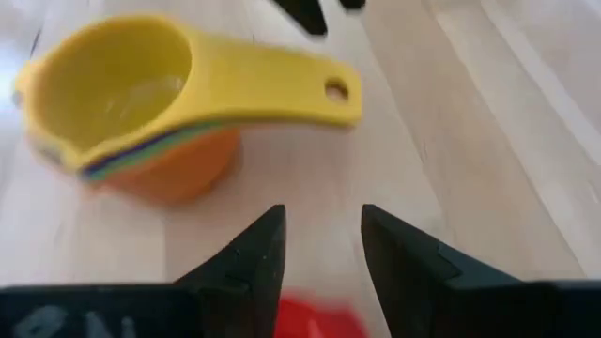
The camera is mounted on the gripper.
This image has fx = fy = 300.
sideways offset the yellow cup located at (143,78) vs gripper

87 mm left, approximately.

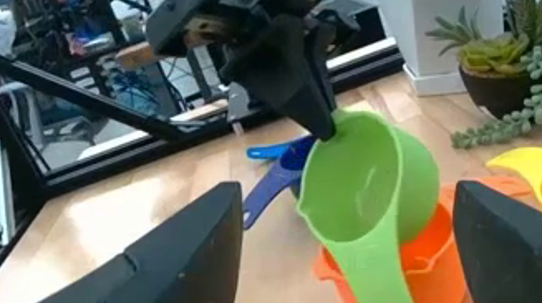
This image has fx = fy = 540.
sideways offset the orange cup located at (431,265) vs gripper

58 mm right, approximately.

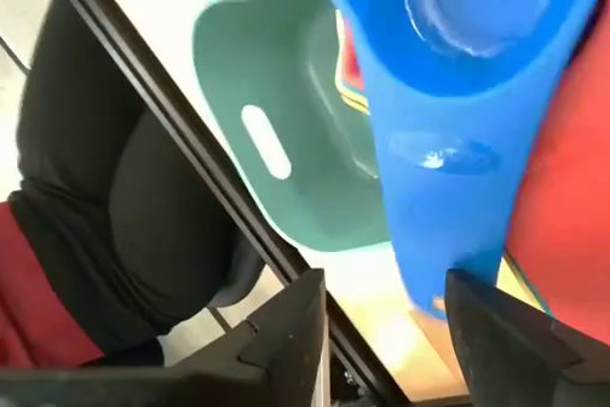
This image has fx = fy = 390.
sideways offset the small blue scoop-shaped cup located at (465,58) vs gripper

11 mm right, approximately.

